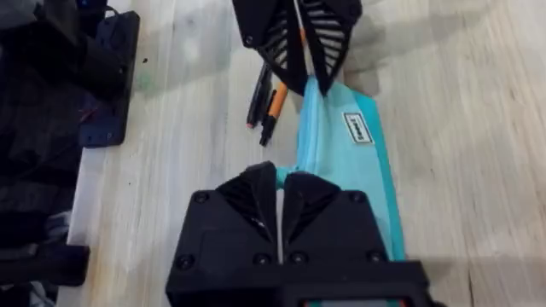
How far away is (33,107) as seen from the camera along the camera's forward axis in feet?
6.050

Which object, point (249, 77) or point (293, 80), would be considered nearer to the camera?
point (293, 80)

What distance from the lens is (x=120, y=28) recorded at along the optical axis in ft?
1.475

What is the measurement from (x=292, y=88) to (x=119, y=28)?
337 millimetres

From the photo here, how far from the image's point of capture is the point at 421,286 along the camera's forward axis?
0.097 meters

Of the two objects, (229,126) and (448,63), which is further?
(229,126)

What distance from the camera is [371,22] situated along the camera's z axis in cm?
33.9

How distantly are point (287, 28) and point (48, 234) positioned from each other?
1.591 meters

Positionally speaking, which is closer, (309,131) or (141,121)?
(309,131)

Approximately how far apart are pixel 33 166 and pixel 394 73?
1.846 meters

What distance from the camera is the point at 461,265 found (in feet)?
0.846

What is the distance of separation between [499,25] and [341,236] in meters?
0.295

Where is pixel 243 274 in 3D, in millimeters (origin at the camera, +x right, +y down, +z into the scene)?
(-11, 41, 101)

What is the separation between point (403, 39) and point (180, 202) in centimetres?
30.1

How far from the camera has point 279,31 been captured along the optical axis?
228 millimetres

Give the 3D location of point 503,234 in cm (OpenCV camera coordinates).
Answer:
(18.5, 7.0, 25.4)

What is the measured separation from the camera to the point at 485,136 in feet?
0.905

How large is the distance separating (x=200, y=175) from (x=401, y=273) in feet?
0.949

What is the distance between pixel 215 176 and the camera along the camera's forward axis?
1.157 ft

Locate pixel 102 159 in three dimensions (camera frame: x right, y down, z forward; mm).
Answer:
(-231, 13, 413)

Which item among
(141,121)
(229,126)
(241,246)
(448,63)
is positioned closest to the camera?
(241,246)

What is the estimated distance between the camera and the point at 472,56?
0.297 metres

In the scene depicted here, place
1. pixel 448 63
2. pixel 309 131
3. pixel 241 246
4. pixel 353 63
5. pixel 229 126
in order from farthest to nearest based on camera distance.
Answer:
1. pixel 229 126
2. pixel 353 63
3. pixel 448 63
4. pixel 309 131
5. pixel 241 246
